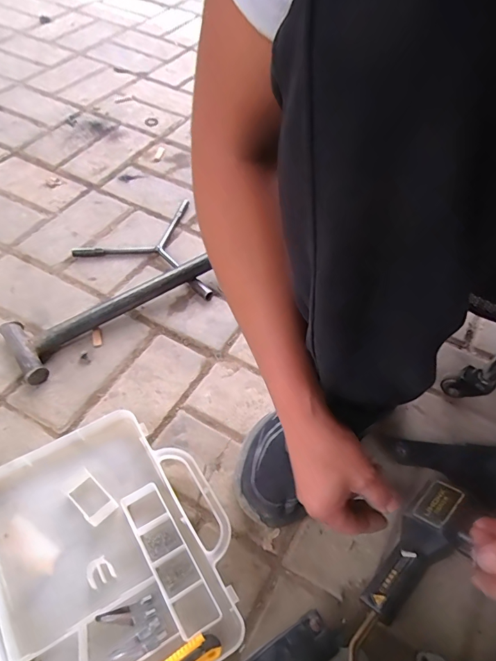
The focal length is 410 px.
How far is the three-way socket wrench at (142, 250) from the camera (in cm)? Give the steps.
Edge pixels: (71, 251), (213, 294)
True size across the line of sight ≈ 25.0 cm
Size in the image = √((213 - 71)² + (294 - 251)²) = 148 px
Distance from the camera = focal length · true size / size in the image = 410 · 25.0 / 148 = 69.3 cm
